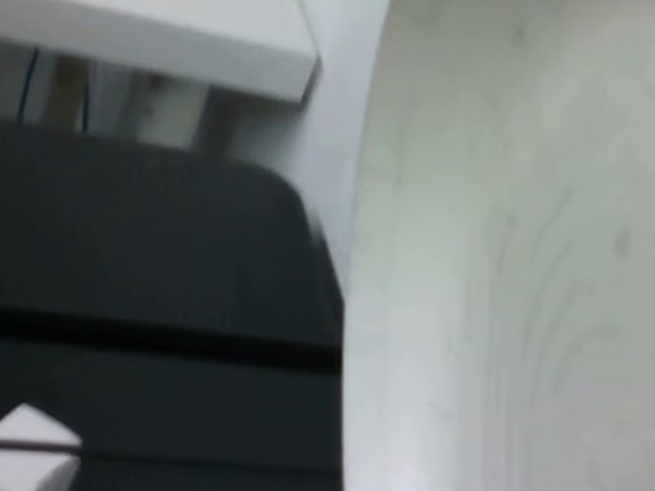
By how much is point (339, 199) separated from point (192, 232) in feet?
0.32

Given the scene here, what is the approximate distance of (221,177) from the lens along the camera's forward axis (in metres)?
0.54

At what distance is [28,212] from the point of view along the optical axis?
47.1 centimetres

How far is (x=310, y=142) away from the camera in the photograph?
2.038 feet

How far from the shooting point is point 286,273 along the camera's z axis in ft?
1.65

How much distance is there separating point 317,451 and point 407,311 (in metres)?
0.21

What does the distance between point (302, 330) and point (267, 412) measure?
5.9cm

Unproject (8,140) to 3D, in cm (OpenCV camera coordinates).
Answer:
(-14.3, -4.7, 50.1)

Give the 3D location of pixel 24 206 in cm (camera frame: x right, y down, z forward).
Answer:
(-12.8, -1.7, 47.3)

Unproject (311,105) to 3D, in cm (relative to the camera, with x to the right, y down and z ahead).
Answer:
(-0.9, -8.0, 62.9)

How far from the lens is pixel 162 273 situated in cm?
47.2

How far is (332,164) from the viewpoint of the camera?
1.931ft

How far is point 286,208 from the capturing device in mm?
537

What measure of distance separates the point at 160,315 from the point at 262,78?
223mm

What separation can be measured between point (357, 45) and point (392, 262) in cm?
38.1

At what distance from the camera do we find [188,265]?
0.48m

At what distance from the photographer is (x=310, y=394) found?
1.454 feet
